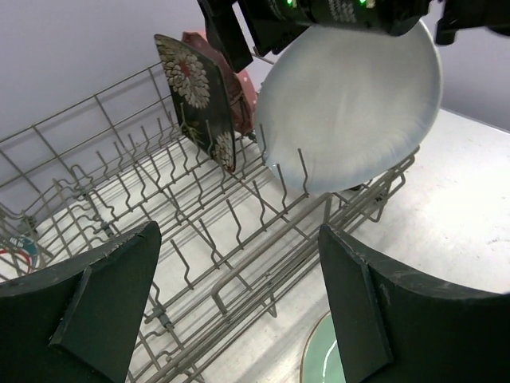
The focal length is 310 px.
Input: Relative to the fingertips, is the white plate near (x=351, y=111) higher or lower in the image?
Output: The white plate near (x=351, y=111) is higher in the image.
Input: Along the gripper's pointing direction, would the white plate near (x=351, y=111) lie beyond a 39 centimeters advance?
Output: No
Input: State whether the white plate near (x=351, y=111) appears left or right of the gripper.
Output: Confirmed: right.
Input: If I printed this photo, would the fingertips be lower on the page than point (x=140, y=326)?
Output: No.
